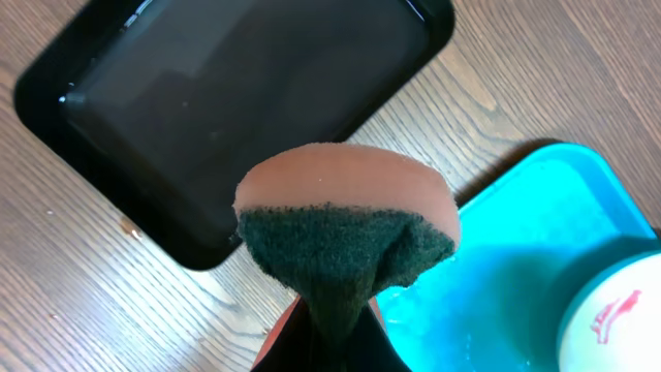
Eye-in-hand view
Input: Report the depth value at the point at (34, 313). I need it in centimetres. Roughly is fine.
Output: 29 cm.
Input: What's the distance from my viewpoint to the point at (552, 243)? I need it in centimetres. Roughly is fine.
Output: 30 cm.
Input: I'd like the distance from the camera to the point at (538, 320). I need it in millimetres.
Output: 310 mm.
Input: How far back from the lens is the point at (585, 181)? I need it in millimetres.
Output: 289 mm.
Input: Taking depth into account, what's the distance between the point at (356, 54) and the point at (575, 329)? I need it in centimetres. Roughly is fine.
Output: 31 cm.
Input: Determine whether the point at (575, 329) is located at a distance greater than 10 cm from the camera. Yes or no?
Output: Yes.
